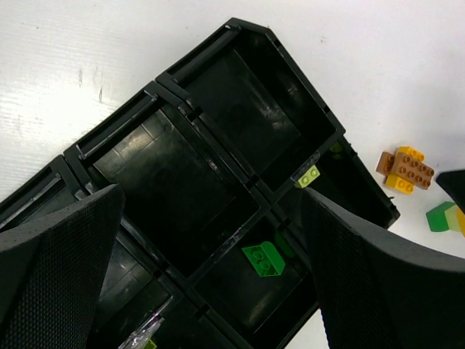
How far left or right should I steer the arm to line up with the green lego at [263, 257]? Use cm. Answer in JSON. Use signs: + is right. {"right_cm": 5}
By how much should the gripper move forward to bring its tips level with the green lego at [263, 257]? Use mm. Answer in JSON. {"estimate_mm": 72}
